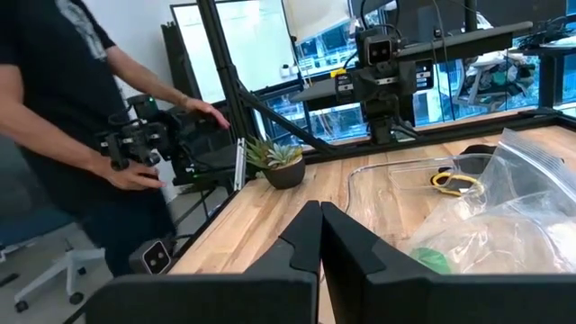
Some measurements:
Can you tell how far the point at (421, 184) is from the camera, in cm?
approx. 52.8 cm
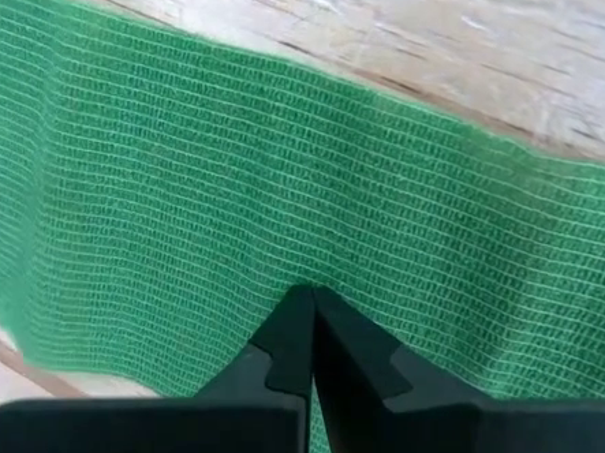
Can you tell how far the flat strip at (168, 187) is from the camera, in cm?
approx. 10.8 cm
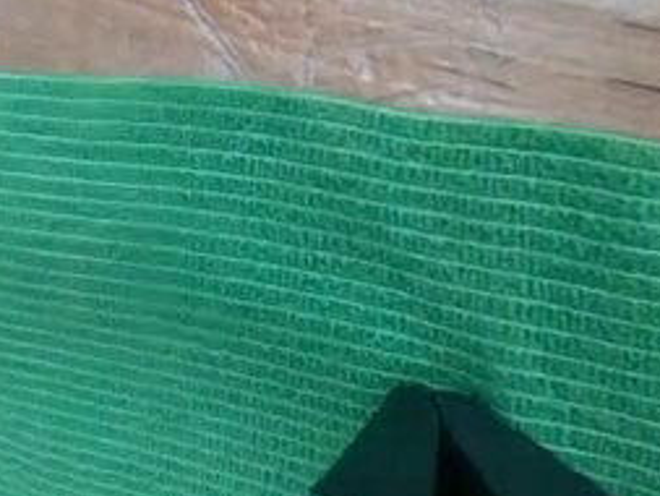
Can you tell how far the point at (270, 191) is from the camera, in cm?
approx. 10.2 cm
